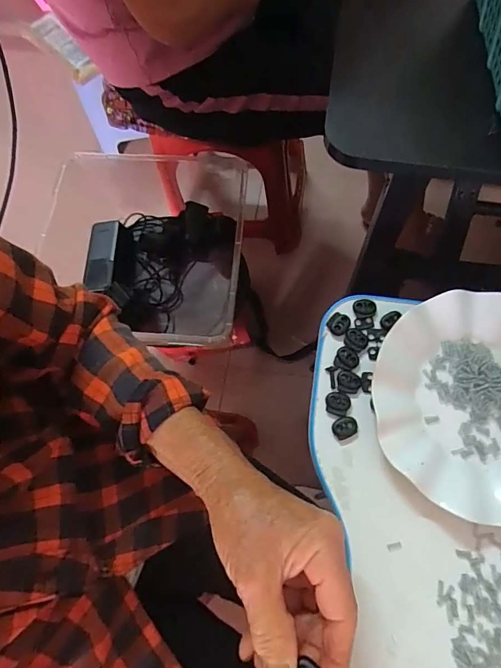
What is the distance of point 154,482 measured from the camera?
1.445 ft

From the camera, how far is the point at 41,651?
0.350m

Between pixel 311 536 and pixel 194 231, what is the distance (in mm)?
561

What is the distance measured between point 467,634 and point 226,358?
79.7 centimetres

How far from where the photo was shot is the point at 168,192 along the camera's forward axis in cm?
84.9

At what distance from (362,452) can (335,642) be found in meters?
0.135

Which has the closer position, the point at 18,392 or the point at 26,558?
the point at 26,558

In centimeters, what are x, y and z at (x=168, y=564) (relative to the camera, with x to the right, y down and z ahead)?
(-9.0, 25.8, 50.9)

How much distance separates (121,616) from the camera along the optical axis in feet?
1.307

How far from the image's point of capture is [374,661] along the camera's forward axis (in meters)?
0.313

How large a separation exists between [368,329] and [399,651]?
241 millimetres

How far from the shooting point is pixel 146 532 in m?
0.419

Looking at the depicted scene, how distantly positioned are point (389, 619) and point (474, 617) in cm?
6.2

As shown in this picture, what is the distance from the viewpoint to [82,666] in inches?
15.38

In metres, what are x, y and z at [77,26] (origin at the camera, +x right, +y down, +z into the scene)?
(-0.220, -0.393, 0.516)

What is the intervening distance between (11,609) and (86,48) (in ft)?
2.025

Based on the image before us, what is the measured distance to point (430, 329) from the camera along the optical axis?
36.2 centimetres

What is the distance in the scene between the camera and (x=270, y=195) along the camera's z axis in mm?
894

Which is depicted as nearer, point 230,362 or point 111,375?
point 111,375

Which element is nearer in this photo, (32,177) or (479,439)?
(479,439)

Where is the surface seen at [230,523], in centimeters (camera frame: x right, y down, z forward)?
(-1.0, 11.4, 26.9)

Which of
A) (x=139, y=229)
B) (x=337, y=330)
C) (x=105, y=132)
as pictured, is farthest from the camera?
(x=105, y=132)

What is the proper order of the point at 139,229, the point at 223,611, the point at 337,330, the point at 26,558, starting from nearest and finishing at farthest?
1. the point at 26,558
2. the point at 337,330
3. the point at 223,611
4. the point at 139,229
